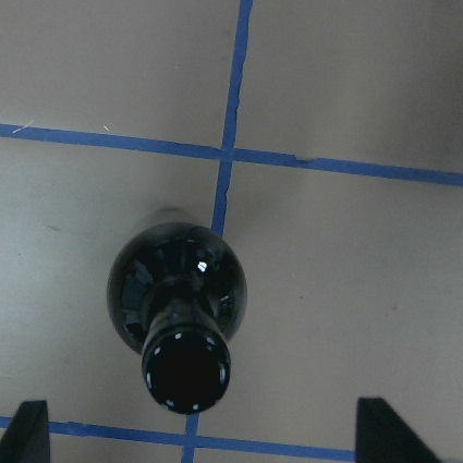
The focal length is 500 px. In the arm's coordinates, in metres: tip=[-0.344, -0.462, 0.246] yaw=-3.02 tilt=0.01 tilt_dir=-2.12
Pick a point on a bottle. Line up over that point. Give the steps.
Bottle: pixel (177, 284)
Where the gripper would land: (198, 410)
Error right in the image ≈ -0.004 m
Error up in the image ≈ 0.028 m
Image right, in the arm's axes = (cos(yaw), sin(yaw)) = (cos(-3.02), sin(-3.02)) = (-0.993, -0.121)
Image up, in the arm's axes = (-sin(yaw), cos(yaw)) = (0.121, -0.993)
Move = error right * image right + error up * image up = -0.004 * (-0.993, -0.121) + 0.028 * (0.121, -0.993) = (0.007, -0.027) m
New position = tip + move = (-0.344, -0.462) + (0.007, -0.027) = (-0.337, -0.489) m
Distance to move = sqrt(0.007^2 + (-0.027)^2) = 0.028 m
Lined up to begin with (within 0.02 m)? 0.028 >= 0.02, so no
